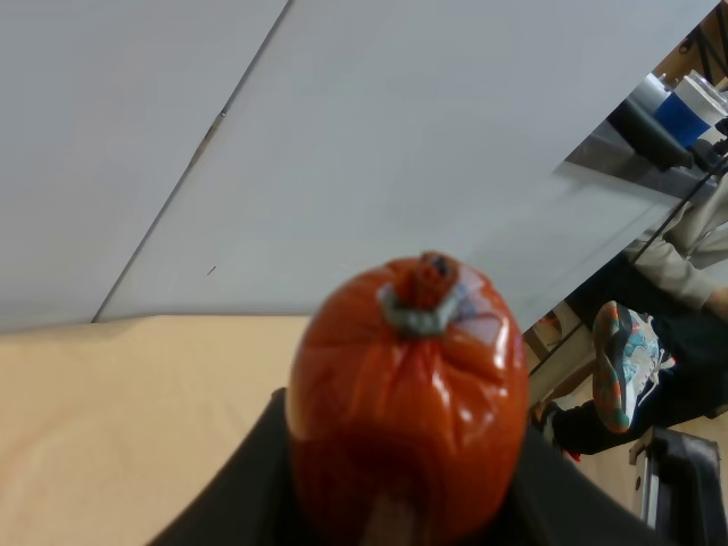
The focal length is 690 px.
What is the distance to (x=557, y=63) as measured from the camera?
61.7 centimetres

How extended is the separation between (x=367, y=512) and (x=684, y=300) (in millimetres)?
1838

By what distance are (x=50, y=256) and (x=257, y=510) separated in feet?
1.52

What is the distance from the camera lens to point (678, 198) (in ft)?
3.62

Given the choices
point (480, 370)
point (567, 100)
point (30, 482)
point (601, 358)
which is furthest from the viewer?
point (601, 358)

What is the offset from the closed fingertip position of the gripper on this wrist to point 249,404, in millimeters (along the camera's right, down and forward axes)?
(-105, 84, 479)

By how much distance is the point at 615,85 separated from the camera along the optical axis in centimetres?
70.1

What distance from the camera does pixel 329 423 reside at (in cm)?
8.0

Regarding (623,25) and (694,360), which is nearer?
(623,25)

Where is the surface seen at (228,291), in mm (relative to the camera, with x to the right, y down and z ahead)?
(-128, 16, 640)

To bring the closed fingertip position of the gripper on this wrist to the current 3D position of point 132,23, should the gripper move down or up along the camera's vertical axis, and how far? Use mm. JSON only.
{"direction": "up", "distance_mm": 165}

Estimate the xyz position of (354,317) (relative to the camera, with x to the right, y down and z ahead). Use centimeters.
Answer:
(-0.2, 0.5, 8.7)

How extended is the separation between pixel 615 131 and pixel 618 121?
1.6 centimetres

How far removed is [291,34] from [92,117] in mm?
132

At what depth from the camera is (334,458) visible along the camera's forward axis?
3.12 inches

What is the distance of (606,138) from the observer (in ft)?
2.76

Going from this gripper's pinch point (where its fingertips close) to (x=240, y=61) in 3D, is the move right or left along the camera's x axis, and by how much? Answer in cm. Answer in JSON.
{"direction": "left", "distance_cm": 8.3}

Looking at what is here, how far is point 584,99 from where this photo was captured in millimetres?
692

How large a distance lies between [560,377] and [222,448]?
5.344 feet

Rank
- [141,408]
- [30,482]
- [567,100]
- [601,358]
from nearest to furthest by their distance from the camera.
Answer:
[30,482], [141,408], [567,100], [601,358]

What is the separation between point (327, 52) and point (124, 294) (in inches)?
10.08

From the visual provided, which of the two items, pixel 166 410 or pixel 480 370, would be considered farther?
pixel 166 410

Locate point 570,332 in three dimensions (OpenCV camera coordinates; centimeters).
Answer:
(58.1, 16.7, 199.5)

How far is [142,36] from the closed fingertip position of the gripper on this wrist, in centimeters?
34.2

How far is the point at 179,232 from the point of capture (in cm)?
53.8

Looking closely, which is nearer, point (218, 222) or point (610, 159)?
point (218, 222)

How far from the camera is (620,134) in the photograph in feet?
2.96
